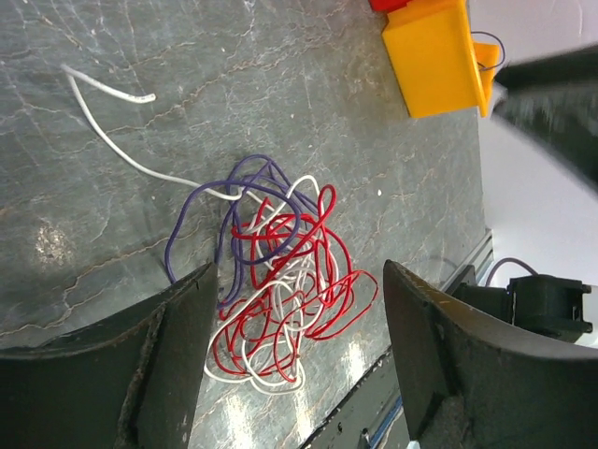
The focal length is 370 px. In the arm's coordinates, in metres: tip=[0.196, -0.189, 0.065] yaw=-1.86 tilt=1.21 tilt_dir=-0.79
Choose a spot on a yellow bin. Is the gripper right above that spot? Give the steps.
Yellow bin: pixel (434, 55)
Going straight down, the gripper lands at: (206, 271)
Offset right in the image ≈ 0.218 m
Offset up in the image ≈ 0.199 m
Image right, in the arm's axes = (cos(yaw), sin(yaw)) = (cos(-1.86), sin(-1.86)) = (-0.285, -0.958)
Image up, in the arm's axes = (-sin(yaw), cos(yaw)) = (0.958, -0.285)
Move = offset right · image right + offset up · image up = 0.218 · (-0.285, -0.958) + 0.199 · (0.958, -0.285) = (0.129, -0.266) m
Goal = tip + move = (0.196, -0.189) + (0.129, -0.266) = (0.325, -0.455) m
Length of the move = √(0.129² + (-0.266)²) = 0.296 m
Lined up (within 0.02 m)? 0.296 ≥ 0.02, so no
